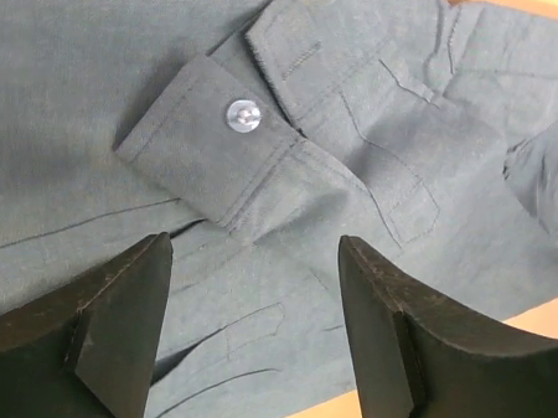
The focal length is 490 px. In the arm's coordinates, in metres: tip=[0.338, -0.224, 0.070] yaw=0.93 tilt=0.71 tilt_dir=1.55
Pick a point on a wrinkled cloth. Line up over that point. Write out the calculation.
Wrinkled cloth: pixel (55, 91)
Going straight down, the gripper lands at: (190, 189)
Gap right in the image ≈ -0.037 m
Gap up in the image ≈ 0.042 m
Image right, in the arm's axes = (cos(yaw), sin(yaw)) = (cos(0.93), sin(0.93)) = (0.598, 0.802)
Image up, in the arm's axes = (-sin(yaw), cos(yaw)) = (-0.802, 0.598)
Move = gap right × image right + gap up × image up = -0.037 × (0.598, 0.802) + 0.042 × (-0.802, 0.598) = (-0.056, -0.005) m
New position = tip + move = (0.338, -0.224) + (-0.056, -0.005) = (0.282, -0.229) m
Distance to move = √((-0.056)² + (-0.005)²) = 0.056 m
Lined up to begin with (within 0.02 m)? 0.056 ≥ 0.02, so no
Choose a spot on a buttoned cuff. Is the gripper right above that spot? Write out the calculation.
Buttoned cuff: pixel (185, 144)
Going straight down, the gripper lands at: (190, 189)
Gap right in the image ≈ 0.001 m
Gap up in the image ≈ 0.017 m
Image right, in the arm's axes = (cos(yaw), sin(yaw)) = (cos(0.93), sin(0.93)) = (0.598, 0.802)
Image up, in the arm's axes = (-sin(yaw), cos(yaw)) = (-0.802, 0.598)
Move = gap right × image right + gap up × image up = 0.001 × (0.598, 0.802) + 0.017 × (-0.802, 0.598) = (-0.013, 0.011) m
New position = tip + move = (0.338, -0.224) + (-0.013, 0.011) = (0.325, -0.213) m
Distance to move = √((-0.013)² + 0.011²) = 0.017 m
Lined up (within 0.02 m)? 0.017 < 0.02, so yes
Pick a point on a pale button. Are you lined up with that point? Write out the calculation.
Pale button: pixel (242, 115)
Going straight down, the gripper lands at: (190, 189)
Gap right in the image ≈ 0.021 m
Gap up in the image ≈ 0.026 m
Image right, in the arm's axes = (cos(yaw), sin(yaw)) = (cos(0.93), sin(0.93)) = (0.598, 0.802)
Image up, in the arm's axes = (-sin(yaw), cos(yaw)) = (-0.802, 0.598)
Move = gap right × image right + gap up × image up = 0.021 × (0.598, 0.802) + 0.026 × (-0.802, 0.598) = (-0.008, 0.032) m
New position = tip + move = (0.338, -0.224) + (-0.008, 0.032) = (0.330, -0.192) m
Distance to move = √((-0.008)² + 0.032²) = 0.033 m
Lined up (within 0.02 m)? 0.033 ≥ 0.02, so no
